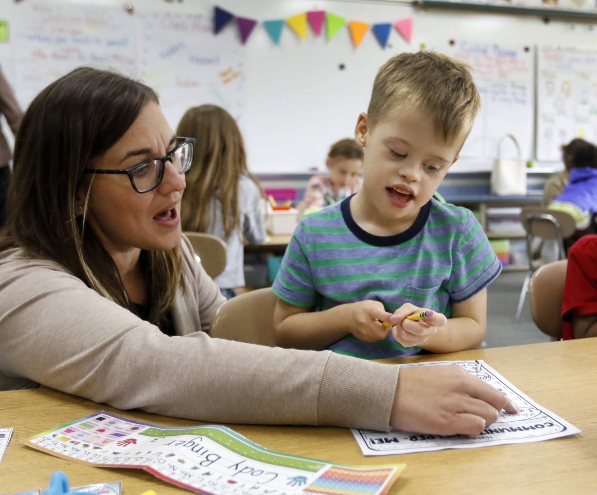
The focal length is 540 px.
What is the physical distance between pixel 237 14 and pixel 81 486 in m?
4.49

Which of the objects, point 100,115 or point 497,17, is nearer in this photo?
point 100,115

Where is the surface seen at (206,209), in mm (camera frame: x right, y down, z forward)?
(-411, -171, 2395)

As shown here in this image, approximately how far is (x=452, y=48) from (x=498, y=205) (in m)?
1.60

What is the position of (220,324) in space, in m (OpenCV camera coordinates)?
(-0.17, 0.17, 1.20)

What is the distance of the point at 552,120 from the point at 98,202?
557cm

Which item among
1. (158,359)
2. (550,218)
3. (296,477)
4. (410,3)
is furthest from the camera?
(410,3)

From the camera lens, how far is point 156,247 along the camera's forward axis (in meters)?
1.01

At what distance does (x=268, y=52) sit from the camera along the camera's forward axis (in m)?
4.61

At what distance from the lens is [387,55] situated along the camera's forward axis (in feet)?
16.1

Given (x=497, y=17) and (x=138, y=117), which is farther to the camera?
(x=497, y=17)

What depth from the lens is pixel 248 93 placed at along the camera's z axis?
15.1 ft

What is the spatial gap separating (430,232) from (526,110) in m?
4.88

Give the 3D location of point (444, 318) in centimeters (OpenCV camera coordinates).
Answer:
(23, 11, 86)

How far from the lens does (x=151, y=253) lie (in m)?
1.15

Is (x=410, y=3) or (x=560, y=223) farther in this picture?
(x=410, y=3)

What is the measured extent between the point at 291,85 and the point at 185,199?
2665 mm

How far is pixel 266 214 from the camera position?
3115 mm

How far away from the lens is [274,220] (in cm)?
308

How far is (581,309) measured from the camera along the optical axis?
135cm

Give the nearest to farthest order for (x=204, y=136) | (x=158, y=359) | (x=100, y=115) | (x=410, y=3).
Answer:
(x=158, y=359), (x=100, y=115), (x=204, y=136), (x=410, y=3)

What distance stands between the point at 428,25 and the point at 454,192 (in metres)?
1.59

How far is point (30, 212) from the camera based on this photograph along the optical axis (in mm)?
936
